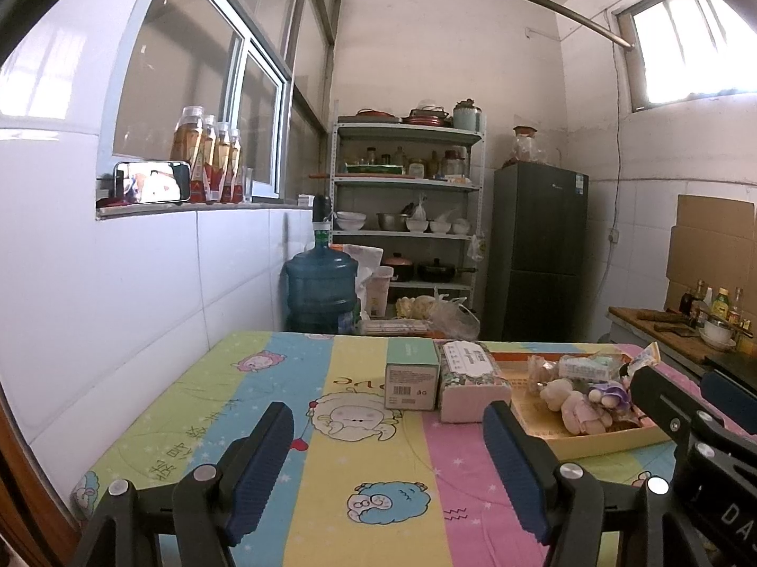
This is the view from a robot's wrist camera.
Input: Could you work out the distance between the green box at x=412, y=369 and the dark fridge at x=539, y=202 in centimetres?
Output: 187.6cm
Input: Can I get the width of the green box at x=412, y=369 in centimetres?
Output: 6.3cm
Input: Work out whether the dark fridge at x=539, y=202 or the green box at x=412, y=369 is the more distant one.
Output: The dark fridge
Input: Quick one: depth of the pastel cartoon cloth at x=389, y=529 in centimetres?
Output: 22.9cm
